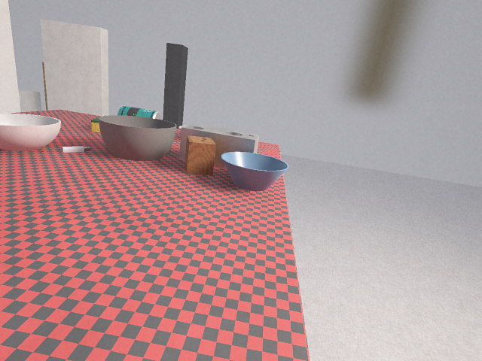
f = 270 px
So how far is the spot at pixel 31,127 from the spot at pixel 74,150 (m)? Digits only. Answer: 0.080
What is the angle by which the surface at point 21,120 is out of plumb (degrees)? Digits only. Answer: 14
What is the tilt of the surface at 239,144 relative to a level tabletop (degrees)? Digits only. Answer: 90
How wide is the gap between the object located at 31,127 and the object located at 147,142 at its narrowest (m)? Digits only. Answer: 0.071
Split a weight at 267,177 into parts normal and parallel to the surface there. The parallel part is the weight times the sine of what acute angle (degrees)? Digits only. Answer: 59
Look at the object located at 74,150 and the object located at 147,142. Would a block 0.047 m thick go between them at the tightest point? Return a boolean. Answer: false
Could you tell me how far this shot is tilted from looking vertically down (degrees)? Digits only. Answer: 72
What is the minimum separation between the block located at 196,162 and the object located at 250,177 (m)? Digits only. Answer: 0.016
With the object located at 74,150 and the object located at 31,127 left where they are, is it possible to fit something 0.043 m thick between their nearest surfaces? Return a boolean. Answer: false
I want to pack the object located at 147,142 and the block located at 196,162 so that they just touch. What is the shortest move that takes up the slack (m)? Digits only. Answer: 0.037
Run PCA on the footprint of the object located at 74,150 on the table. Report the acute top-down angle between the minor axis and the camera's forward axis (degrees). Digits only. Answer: 43
